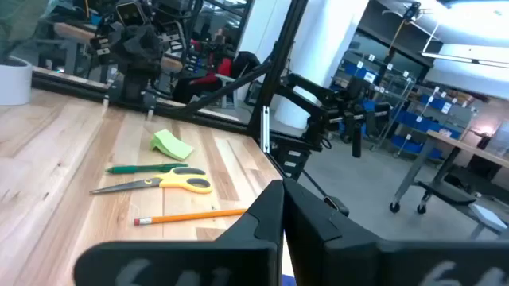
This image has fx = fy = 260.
right shift needed to reach the orange pencil located at (156,219)? Return a boolean.

False

right shift needed to reach the scissors? Return a boolean.

False

right shift needed to reach the green pen? Return a boolean.

False

Camera frame question: should the TCP go up or down to point at the orange pencil located at (156,219)?

down

how much further forward from the gripper tips to the green pen
In cm, please.

32.6

